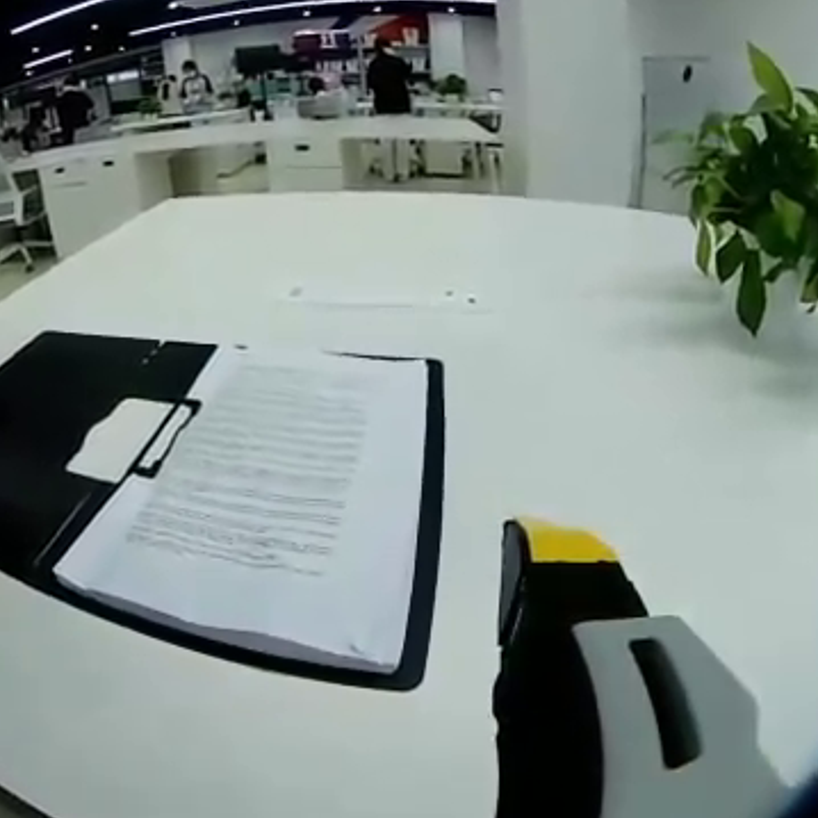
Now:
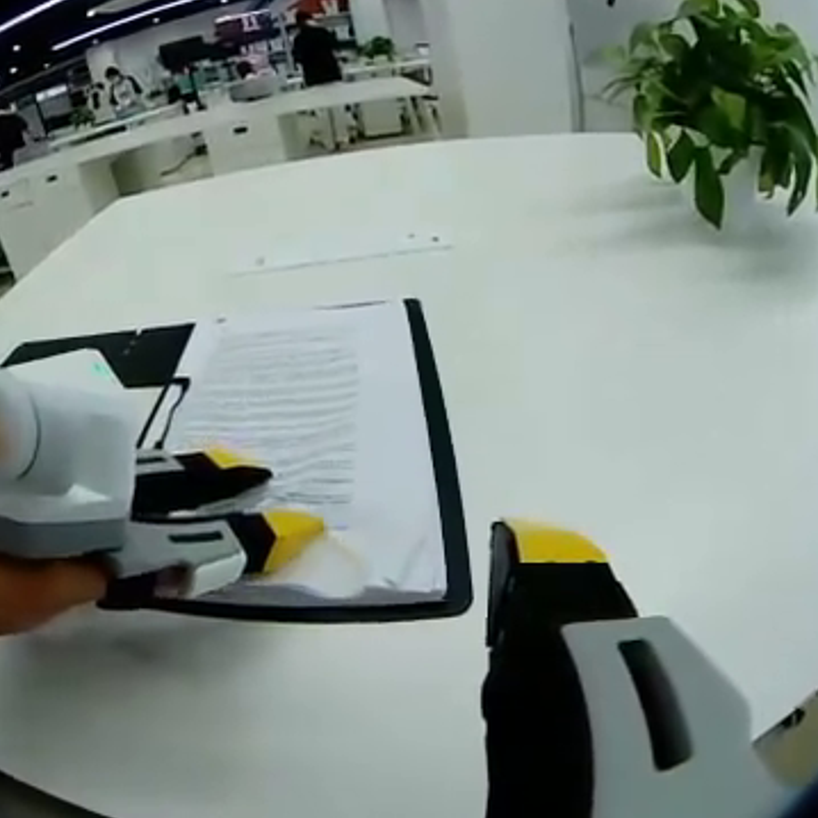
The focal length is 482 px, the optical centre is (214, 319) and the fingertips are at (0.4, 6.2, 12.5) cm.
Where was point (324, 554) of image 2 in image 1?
[294, 605]
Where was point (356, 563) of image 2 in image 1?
[323, 621]
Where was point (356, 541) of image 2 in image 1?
[327, 598]
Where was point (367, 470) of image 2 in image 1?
[353, 529]
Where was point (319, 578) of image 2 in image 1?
[285, 628]
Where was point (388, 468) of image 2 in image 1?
[373, 530]
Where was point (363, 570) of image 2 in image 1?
[328, 629]
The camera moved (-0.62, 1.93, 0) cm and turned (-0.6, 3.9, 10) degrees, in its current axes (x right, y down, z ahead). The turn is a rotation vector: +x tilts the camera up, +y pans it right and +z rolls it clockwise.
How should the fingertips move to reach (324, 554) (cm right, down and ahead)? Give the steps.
In image 1: (294, 605)
Lens distortion: too large to triangulate
Depth by eye ≈ 23.4 cm
Right of the camera ≈ 5.9 cm
Down from the camera ≈ 12.8 cm
Offset = (right, down, depth) - fingertips = (5.9, 12.8, 23.4) - (0.4, 6.2, 12.5) = (5.5, 6.6, 10.9) cm
Between the fingers? no
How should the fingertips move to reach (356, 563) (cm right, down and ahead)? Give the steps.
In image 1: (323, 621)
Lens distortion: too large to triangulate
Depth by eye ≈ 22.3 cm
Right of the camera ≈ 7.5 cm
Down from the camera ≈ 12.9 cm
Offset = (right, down, depth) - fingertips = (7.5, 12.9, 22.3) - (0.4, 6.2, 12.5) = (7.1, 6.7, 9.8) cm
Between the fingers? no
